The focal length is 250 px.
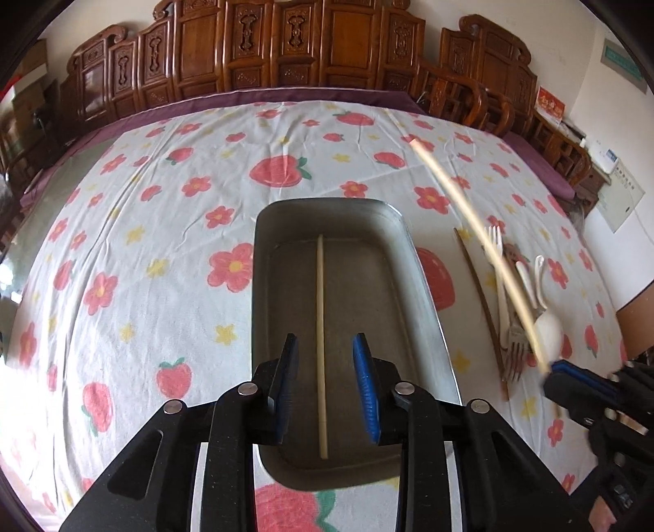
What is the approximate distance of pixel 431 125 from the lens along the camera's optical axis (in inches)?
18.65

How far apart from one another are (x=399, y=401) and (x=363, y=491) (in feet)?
0.43

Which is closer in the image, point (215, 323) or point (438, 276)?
point (215, 323)

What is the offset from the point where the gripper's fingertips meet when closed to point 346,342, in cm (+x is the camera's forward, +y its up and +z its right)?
(6.6, -1.6, 1.6)

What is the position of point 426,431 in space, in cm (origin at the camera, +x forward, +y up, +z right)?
(5.5, -4.2, 2.7)

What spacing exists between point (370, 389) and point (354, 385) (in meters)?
0.11

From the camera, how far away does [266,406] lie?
0.07m

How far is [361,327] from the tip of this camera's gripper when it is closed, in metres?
0.08

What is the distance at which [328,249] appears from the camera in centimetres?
24.3

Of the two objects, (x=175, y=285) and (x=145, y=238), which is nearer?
(x=175, y=285)

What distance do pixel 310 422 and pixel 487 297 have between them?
0.22 meters

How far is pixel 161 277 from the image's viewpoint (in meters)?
0.21

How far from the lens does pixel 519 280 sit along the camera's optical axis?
0.24 metres

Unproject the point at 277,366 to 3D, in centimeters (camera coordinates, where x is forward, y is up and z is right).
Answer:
(9.5, -3.5, -2.0)

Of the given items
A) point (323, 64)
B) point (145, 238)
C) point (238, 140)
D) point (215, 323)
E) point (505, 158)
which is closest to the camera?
point (215, 323)

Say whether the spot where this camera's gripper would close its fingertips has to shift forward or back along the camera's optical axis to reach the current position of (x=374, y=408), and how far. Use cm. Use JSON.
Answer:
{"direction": "back", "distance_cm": 5.9}

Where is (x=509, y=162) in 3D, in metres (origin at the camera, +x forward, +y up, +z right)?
(0.447, 0.285, 0.447)

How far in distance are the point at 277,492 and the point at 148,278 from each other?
9.01 inches

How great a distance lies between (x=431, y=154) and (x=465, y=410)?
437mm

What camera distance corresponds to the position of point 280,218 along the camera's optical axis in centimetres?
21.2

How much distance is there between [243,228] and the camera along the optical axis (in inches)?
9.99

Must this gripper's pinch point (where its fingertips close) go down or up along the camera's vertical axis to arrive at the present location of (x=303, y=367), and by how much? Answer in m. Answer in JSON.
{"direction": "down", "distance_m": 0.033}

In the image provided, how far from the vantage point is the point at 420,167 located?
35.0 centimetres

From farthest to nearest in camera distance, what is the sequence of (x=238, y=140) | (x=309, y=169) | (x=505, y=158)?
(x=505, y=158)
(x=238, y=140)
(x=309, y=169)

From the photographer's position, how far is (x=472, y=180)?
35.7 centimetres

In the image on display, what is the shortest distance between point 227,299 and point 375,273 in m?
0.14

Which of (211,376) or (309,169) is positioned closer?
(211,376)
